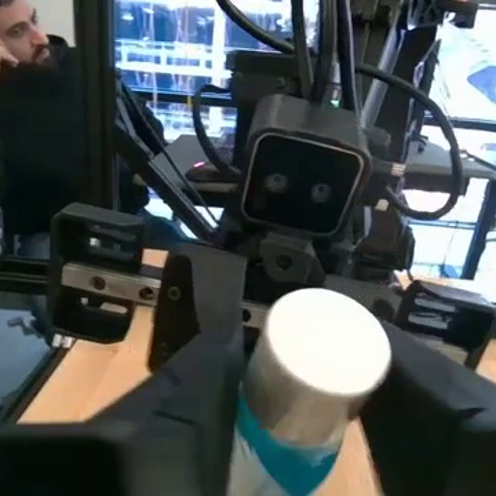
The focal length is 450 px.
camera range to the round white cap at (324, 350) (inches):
3.1
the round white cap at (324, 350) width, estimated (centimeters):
2.2
